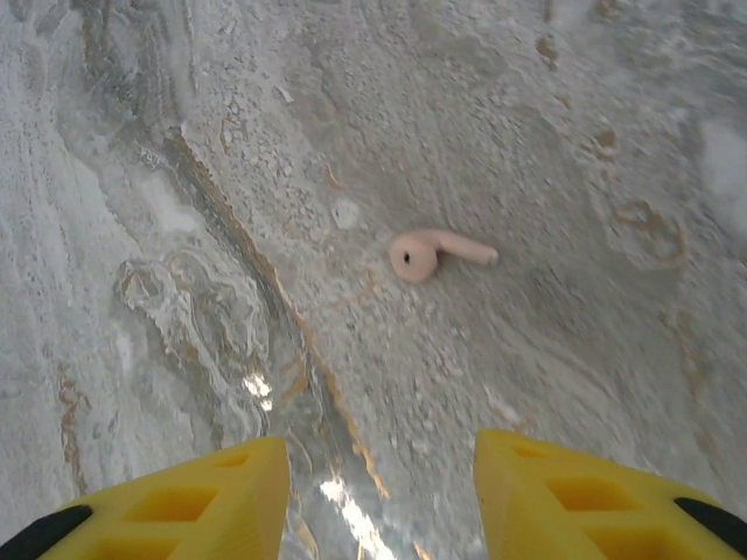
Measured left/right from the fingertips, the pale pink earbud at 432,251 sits 1.7 centimetres right.
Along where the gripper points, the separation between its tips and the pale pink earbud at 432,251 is 6.3 centimetres.
